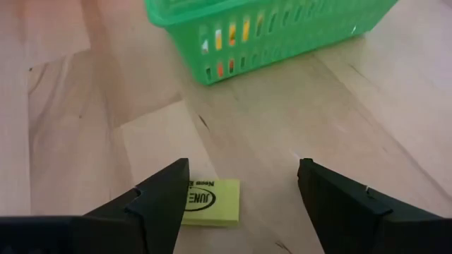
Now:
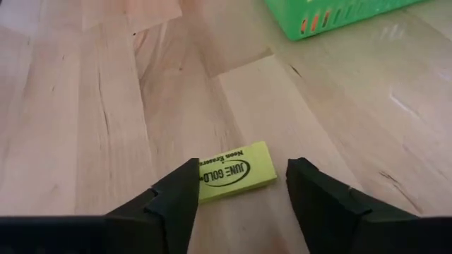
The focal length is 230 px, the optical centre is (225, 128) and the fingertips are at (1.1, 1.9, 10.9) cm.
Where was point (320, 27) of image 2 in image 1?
[228, 73]
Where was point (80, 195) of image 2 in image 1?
out of view
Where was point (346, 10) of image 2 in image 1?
[251, 58]
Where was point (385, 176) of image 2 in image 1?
[280, 245]
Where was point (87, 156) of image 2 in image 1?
out of view
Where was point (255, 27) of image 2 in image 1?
[167, 67]
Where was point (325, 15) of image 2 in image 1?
[229, 63]
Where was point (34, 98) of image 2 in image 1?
out of view
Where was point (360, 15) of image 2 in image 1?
[267, 61]
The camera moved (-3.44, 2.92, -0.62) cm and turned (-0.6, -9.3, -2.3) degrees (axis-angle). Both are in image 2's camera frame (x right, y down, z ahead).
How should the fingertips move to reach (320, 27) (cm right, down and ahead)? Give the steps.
In image 1: (228, 73)
Lens distortion: small
Corrected for the turn = (228, 73) rotated by (0.6, 9.3, 2.3) degrees = (268, 70)
Disparity in x = 268 - 320 = -52 px
Pixels from centre = 268 - 225 = 43 px
Depth = (focal length * move right - pixels from centre * move ahead) / disparity = (230 * (-3.44) - 43 * (-0.62)) / (-52) = (-791.2 - (-26.66)) / (-52) = -764.54 / (-52) = 14.7 cm
Right of the camera = (x - centre x) * depth / focal length = (320 - 225) * 14.7 / 230 = 6.1 cm
Down from the camera = (y - centre y) * depth / focal length = (27 - 128) * 14.7 / 230 = -6.5 cm
From the fingertips = (right, down, depth) - fingertips = (6.1, -6.5, 14.7) - (1.1, 1.9, 10.9) = (5.0, -8.4, 3.8) cm
Is that point where the fingertips would close? no
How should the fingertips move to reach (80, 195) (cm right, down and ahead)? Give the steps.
In image 1: out of view, so can't triangulate
Depth ≈ 12.5 cm
Right of the camera = (x - centre x) * depth / focal length = (80 - 225) * 12.5 / 230 = -7.9 cm
Down from the camera = (y - centre y) * depth / focal length = (195 - 128) * 12.5 / 230 = 3.6 cm
From the fingertips = (right, down, depth) - fingertips = (-7.9, 3.6, 12.5) - (1.1, 1.9, 10.9) = (-9.0, 1.7, 1.6) cm
Is that point where the fingertips would close? no
